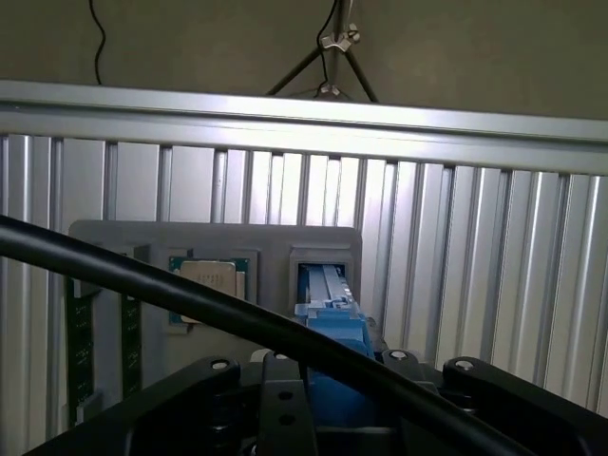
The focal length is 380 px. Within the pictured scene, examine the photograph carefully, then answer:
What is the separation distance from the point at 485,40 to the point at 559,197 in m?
1.090

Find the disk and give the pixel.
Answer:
(332,318)

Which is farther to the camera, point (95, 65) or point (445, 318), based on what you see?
point (95, 65)

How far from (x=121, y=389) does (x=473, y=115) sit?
309 mm

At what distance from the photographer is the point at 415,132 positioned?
0.262 metres

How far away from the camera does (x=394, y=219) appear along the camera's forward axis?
0.863 ft

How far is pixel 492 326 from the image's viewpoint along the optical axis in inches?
10.52

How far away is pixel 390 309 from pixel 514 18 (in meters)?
1.248

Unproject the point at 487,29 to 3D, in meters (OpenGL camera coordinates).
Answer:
(0.558, 0.614, -1.122)

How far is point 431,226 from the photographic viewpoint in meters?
0.263

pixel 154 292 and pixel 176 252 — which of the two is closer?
pixel 154 292

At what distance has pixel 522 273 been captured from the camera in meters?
0.265

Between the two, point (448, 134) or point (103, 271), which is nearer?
point (103, 271)

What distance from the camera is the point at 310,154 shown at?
0.862 feet

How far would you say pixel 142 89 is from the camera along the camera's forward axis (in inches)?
10.26

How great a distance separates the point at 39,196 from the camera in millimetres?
268

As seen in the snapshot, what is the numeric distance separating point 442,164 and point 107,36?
1211mm

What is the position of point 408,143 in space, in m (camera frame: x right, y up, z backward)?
(0.073, 0.062, -0.261)

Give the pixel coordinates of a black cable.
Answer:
[142, 276]
